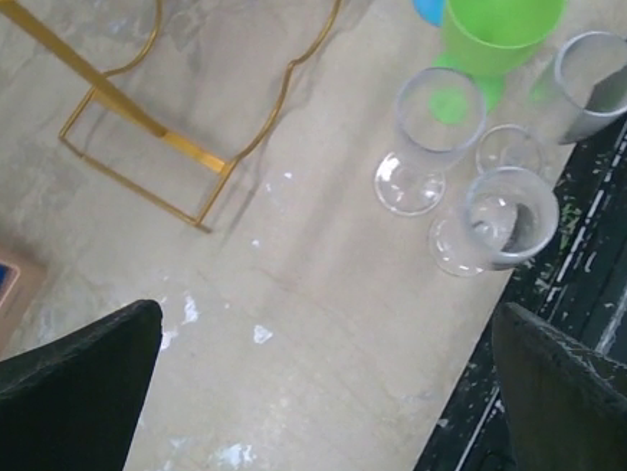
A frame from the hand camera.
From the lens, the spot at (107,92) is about 0.414 meters away.
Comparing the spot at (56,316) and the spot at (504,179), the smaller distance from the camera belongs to the spot at (504,179).
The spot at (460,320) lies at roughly 0.514 meters from the camera.
